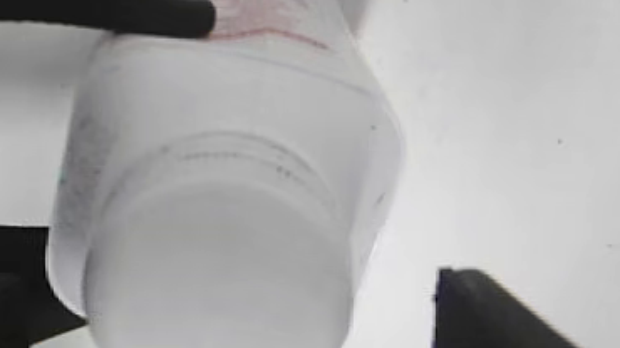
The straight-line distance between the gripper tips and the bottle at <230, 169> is 1 inch.
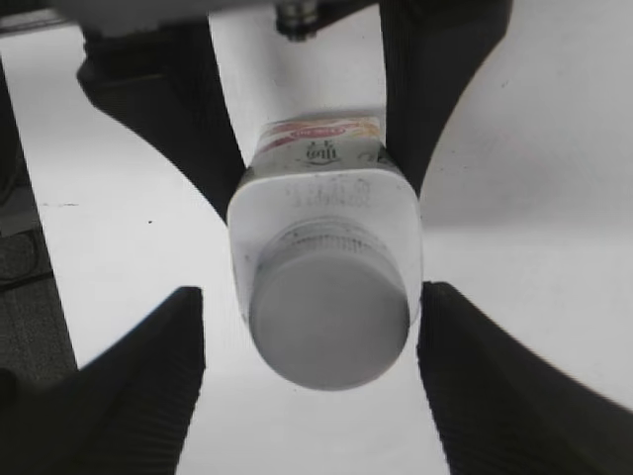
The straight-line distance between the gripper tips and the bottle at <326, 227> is 1 inch.
